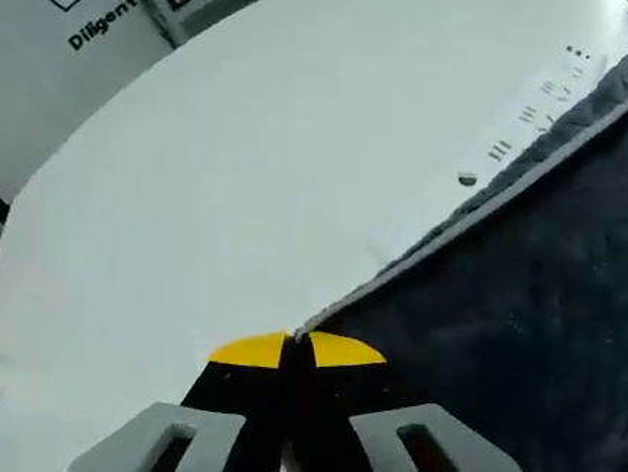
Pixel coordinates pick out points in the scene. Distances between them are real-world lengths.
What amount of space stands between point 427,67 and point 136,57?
7.200 ft

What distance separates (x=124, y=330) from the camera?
6.24 inches

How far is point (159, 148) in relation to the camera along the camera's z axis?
259mm

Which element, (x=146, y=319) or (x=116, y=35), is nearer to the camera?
(x=146, y=319)

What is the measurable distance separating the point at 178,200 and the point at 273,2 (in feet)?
1.530

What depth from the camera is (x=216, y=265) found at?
0.541ft

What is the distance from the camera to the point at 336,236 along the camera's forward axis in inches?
5.99

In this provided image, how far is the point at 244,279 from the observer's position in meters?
0.155

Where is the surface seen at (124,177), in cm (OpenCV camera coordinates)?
(-18.1, -5.2, 25.4)

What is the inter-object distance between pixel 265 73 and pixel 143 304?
23.4 cm

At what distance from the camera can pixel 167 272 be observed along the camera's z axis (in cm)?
17.3

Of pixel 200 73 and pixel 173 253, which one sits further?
pixel 200 73

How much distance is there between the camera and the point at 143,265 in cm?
18.2

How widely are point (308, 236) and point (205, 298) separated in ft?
0.211

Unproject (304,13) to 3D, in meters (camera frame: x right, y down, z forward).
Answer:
(-0.009, -0.304, 0.349)

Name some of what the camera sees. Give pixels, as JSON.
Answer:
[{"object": "towel", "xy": [580, 285]}]

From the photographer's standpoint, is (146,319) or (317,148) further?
(317,148)

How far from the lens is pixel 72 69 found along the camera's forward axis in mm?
1358
